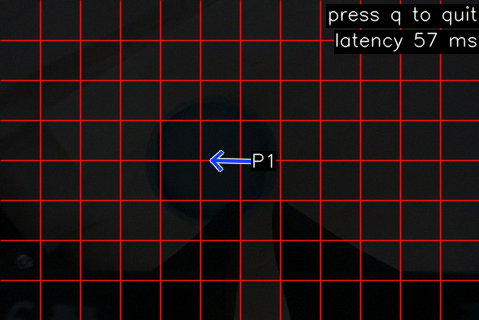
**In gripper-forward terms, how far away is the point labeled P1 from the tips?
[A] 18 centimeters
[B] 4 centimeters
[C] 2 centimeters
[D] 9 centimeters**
B

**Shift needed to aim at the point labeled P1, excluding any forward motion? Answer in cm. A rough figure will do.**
Left: 2 centimeters; up: 1 centimeter

